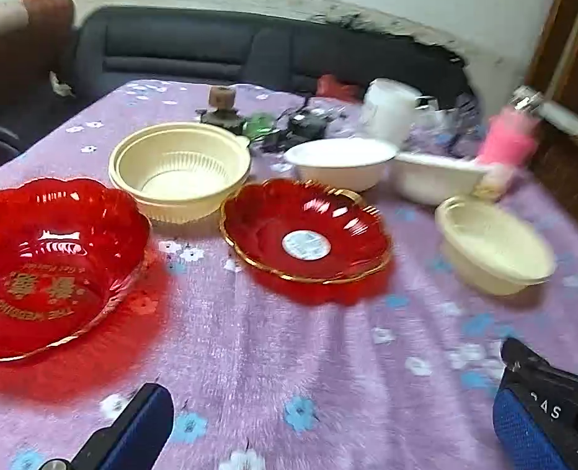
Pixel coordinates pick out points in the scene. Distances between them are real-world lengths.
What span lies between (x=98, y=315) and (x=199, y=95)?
21.68 inches

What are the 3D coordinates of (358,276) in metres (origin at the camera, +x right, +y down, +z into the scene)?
(0.060, 0.035, 0.322)

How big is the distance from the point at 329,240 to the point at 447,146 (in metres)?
0.46

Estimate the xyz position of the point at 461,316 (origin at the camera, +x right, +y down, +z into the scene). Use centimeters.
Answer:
(16.2, 7.6, 32.9)

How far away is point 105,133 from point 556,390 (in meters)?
0.59

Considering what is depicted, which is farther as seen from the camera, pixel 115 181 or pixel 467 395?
pixel 115 181

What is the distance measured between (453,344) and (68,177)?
0.45 meters

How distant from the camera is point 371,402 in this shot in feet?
0.80

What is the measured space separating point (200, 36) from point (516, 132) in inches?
51.34

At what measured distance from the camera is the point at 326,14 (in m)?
1.56

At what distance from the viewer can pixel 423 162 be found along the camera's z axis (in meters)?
0.42

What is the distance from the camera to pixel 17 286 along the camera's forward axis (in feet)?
0.83

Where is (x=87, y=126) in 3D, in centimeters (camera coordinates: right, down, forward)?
(-31.0, -17.0, 50.8)

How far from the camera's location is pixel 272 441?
20.9cm

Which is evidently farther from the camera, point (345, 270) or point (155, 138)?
point (155, 138)

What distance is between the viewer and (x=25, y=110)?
113.3cm

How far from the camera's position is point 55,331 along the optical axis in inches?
9.06

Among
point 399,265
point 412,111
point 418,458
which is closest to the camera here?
point 418,458

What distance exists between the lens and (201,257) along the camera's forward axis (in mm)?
337

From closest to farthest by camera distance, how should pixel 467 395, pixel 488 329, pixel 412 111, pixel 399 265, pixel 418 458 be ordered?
pixel 418 458, pixel 467 395, pixel 488 329, pixel 399 265, pixel 412 111

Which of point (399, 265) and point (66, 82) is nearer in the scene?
point (399, 265)

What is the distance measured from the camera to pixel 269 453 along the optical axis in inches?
7.91

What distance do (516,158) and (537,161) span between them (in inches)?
41.12
